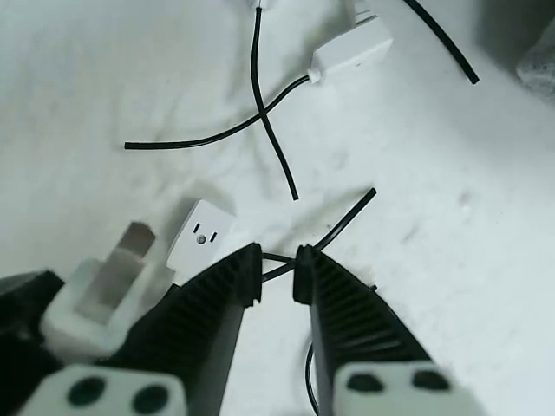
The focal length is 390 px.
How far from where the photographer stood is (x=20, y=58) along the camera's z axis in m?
0.26

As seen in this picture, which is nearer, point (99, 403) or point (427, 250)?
point (99, 403)

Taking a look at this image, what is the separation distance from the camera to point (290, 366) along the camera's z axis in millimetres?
274

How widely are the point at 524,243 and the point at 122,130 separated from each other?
0.30m

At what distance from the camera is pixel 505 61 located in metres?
0.29

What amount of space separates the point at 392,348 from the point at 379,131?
217 millimetres

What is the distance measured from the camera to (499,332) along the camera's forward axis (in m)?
0.29

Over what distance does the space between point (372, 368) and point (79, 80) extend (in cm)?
26.8

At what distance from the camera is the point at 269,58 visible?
275mm

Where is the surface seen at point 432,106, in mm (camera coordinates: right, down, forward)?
(106, -74, 285)

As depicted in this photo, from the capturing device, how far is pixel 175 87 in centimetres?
26.8

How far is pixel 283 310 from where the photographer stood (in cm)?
27.4

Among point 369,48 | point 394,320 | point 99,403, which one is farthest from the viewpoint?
point 369,48

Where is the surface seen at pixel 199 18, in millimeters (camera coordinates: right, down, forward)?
(-59, -131, 271)

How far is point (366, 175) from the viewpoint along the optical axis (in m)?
0.28

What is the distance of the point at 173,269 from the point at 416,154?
19.1 cm

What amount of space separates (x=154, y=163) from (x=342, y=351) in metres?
0.21

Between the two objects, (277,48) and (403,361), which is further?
(277,48)

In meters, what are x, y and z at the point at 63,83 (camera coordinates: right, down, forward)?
(-0.148, -0.083, 0.262)

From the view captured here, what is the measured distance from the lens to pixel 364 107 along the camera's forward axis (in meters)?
0.28

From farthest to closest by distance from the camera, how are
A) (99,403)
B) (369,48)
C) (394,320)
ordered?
(369,48) → (394,320) → (99,403)

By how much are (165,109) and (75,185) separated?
7.8 cm
